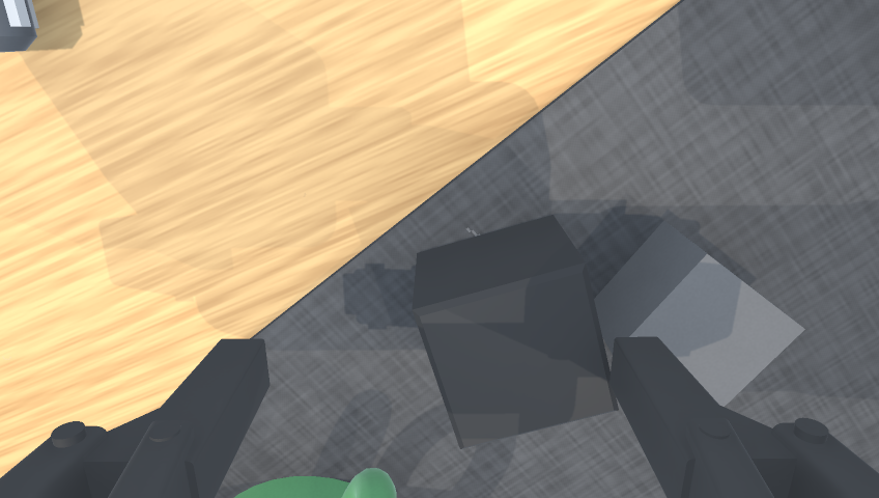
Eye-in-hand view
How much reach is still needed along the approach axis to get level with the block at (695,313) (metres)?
About 0.013 m

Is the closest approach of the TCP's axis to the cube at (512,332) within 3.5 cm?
Yes

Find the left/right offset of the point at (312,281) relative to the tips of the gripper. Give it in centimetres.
Left by 3.6 cm

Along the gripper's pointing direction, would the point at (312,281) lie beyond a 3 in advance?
No

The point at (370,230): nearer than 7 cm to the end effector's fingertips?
Yes

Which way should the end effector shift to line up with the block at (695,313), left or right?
Right

